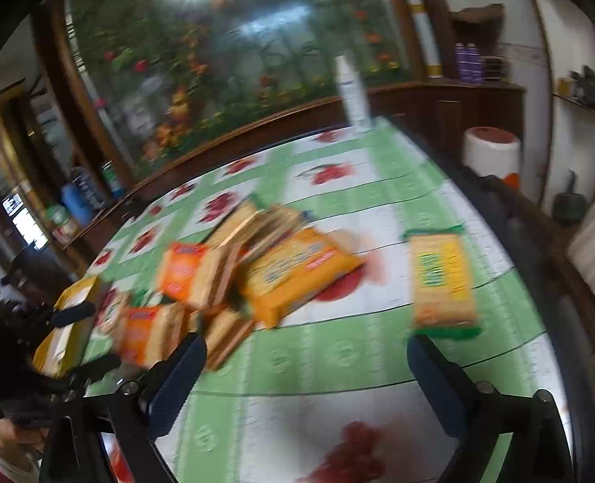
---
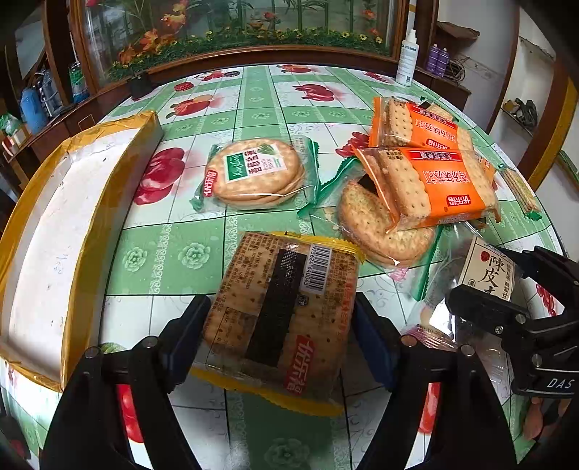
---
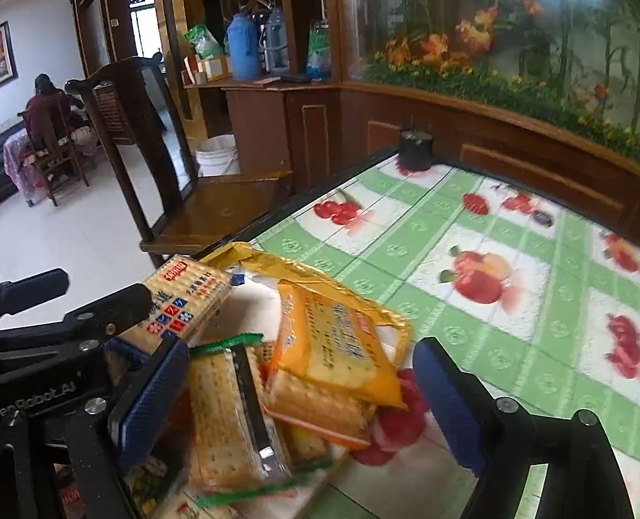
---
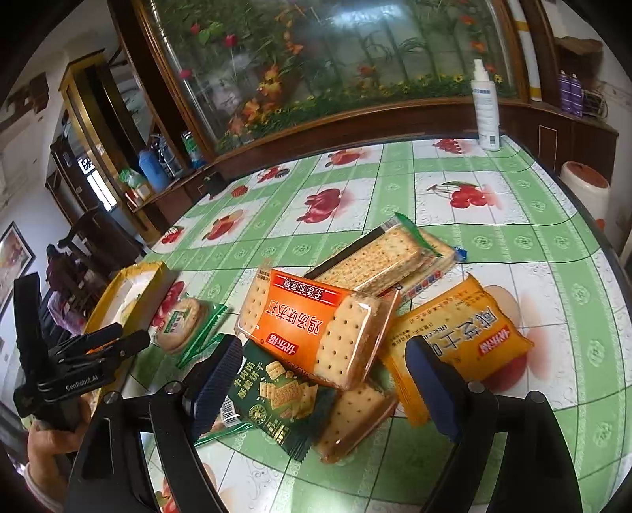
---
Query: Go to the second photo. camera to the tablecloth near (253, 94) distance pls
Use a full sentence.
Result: From the lens, the tablecloth near (253, 94) is about 301 mm away.
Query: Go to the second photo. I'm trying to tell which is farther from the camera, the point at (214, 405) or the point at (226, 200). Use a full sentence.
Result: Of the point at (214, 405) and the point at (226, 200), the one sitting further away is the point at (226, 200).
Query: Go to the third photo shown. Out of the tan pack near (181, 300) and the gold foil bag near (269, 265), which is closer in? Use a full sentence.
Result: Of the tan pack near (181, 300) and the gold foil bag near (269, 265), the camera is closer to the tan pack.
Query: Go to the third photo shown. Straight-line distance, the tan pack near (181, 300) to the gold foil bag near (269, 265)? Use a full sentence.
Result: The 3D distance between the tan pack near (181, 300) and the gold foil bag near (269, 265) comes to 96 mm.
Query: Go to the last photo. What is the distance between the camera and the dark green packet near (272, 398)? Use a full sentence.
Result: The dark green packet near (272, 398) is at a depth of 136 mm.
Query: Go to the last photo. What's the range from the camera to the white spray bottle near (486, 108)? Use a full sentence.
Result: The z-distance from the camera to the white spray bottle near (486, 108) is 265 mm.
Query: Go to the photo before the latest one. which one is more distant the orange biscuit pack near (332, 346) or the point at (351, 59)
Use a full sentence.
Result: Looking at the orange biscuit pack near (332, 346) and the point at (351, 59), the one further back is the point at (351, 59).
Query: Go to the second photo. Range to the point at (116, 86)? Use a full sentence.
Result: Relative to the camera, the point at (116, 86) sits at a depth of 757 mm.
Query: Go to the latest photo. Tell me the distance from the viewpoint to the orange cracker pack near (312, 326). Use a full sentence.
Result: The distance from the camera to the orange cracker pack near (312, 326) is 143 mm.
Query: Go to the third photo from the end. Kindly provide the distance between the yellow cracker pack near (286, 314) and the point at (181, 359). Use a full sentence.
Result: The yellow cracker pack near (286, 314) and the point at (181, 359) are 50 mm apart.
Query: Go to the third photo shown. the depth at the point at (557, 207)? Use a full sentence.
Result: In camera coordinates, the point at (557, 207) has a depth of 402 mm.
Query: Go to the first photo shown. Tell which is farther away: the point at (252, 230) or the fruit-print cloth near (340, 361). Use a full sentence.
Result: Between the point at (252, 230) and the fruit-print cloth near (340, 361), the more distant from the lens is the point at (252, 230).
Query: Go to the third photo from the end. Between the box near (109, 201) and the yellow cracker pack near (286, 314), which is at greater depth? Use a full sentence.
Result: Between the box near (109, 201) and the yellow cracker pack near (286, 314), the object deeper in the scene is the box.
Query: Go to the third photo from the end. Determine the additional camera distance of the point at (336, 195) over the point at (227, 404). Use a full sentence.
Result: The camera's distance to the point at (336, 195) is greater than its distance to the point at (227, 404) by 79 mm.
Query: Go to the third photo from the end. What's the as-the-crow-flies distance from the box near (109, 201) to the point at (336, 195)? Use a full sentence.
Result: Measured point to point, the box near (109, 201) and the point at (336, 195) are 175 mm apart.
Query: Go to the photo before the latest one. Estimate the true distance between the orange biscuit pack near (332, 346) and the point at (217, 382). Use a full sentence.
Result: distance from the orange biscuit pack near (332, 346) to the point at (217, 382) is roughly 70 mm
